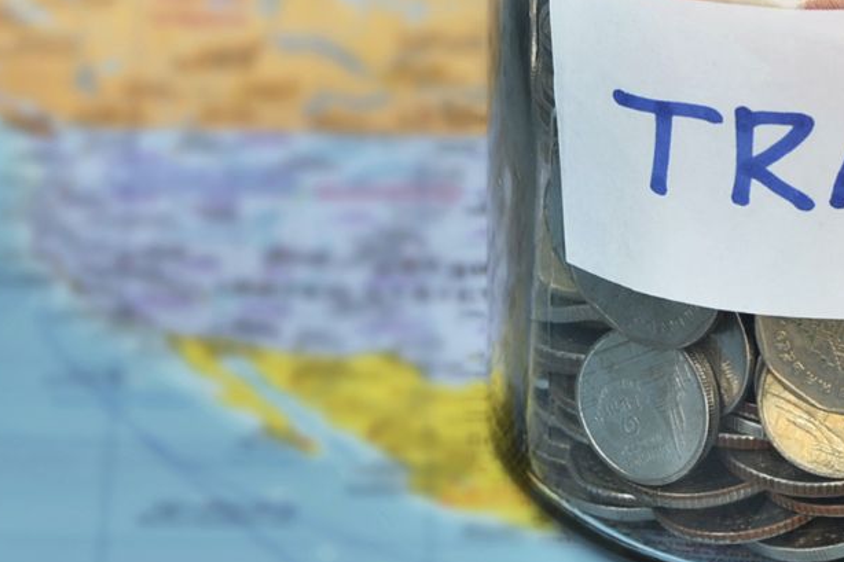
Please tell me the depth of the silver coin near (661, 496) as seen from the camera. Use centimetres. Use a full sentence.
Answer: Looking through the camera, the silver coin near (661, 496) is about 42.7 centimeters away.
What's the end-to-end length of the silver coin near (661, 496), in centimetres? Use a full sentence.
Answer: The real-world length of the silver coin near (661, 496) comes to approximately 2.3 centimeters.
